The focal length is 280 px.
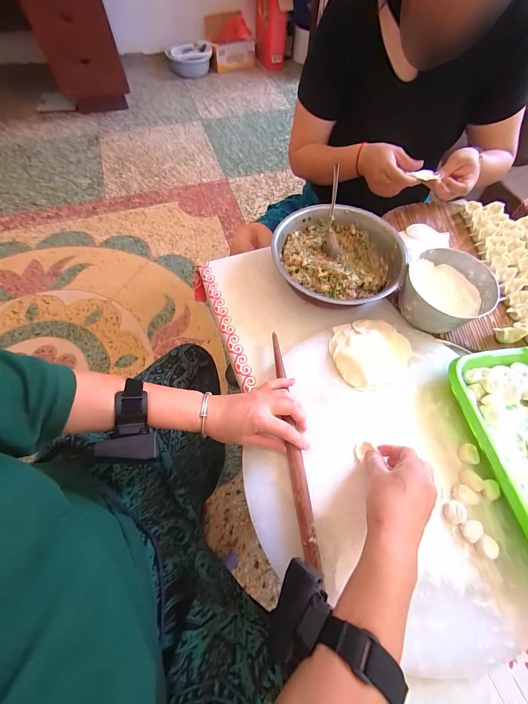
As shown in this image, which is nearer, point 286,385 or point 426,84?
point 286,385

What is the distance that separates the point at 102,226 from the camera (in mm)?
1492

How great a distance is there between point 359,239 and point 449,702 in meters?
0.670

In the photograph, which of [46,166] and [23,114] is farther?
[23,114]

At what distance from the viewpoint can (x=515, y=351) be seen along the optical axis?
1.523 feet

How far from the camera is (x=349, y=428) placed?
0.426m

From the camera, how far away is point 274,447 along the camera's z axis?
39.9cm

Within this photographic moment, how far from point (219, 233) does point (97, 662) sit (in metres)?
1.599

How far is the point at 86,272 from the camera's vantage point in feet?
4.381

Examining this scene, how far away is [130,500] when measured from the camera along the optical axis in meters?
0.417

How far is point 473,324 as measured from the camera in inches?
20.59

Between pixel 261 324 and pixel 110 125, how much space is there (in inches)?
90.44

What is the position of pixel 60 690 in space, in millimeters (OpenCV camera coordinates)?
(-119, 198, 165)

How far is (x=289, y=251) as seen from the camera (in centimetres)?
55.8

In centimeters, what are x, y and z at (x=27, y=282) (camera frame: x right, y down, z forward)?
(-109.5, -32.0, 130.7)

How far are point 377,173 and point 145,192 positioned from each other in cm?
147.2

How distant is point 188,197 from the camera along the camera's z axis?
5.300ft

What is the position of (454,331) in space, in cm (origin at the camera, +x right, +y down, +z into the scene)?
(35.1, -3.7, 52.1)

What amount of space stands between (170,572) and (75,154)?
226.8 cm

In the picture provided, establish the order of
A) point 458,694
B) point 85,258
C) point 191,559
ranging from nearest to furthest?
1. point 458,694
2. point 191,559
3. point 85,258

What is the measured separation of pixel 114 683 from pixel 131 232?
1656 millimetres

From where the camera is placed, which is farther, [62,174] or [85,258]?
[62,174]

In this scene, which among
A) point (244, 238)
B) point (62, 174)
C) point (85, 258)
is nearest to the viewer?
point (244, 238)
